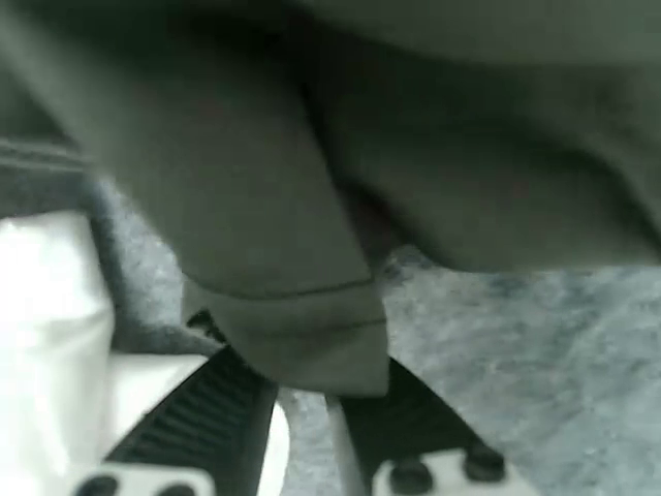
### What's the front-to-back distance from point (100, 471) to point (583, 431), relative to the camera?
With point (100, 471) set to zero depth, point (583, 431) sits at 7.0 centimeters.

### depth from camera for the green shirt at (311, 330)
The photo places the green shirt at (311, 330) at a depth of 10.7 centimeters.

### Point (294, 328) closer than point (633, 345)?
yes

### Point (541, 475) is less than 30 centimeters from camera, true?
yes

